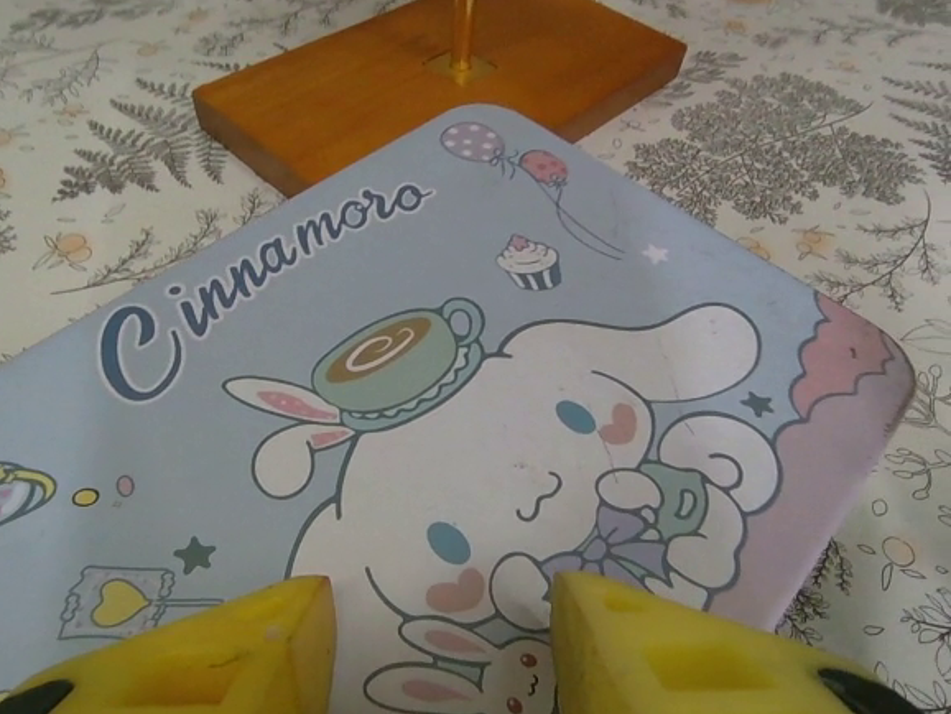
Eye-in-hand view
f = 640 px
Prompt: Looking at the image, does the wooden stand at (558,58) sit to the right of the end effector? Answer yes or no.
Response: Yes

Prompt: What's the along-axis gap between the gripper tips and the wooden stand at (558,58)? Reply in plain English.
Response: The along-axis distance from the fingertips to the wooden stand at (558,58) works out to 0.272 m.

